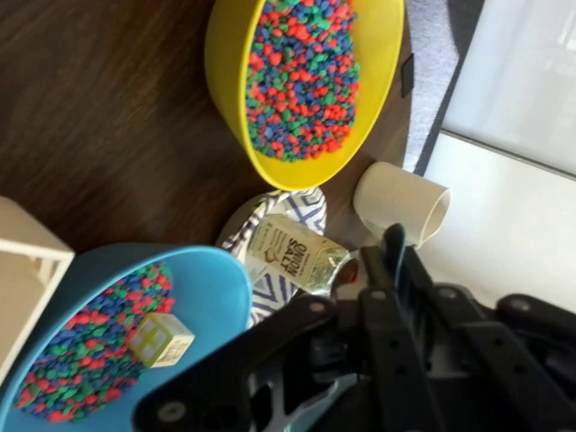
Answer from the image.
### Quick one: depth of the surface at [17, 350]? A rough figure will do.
approximately 208 mm

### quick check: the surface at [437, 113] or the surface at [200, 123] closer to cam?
the surface at [200, 123]

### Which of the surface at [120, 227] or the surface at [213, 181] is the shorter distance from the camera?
the surface at [120, 227]

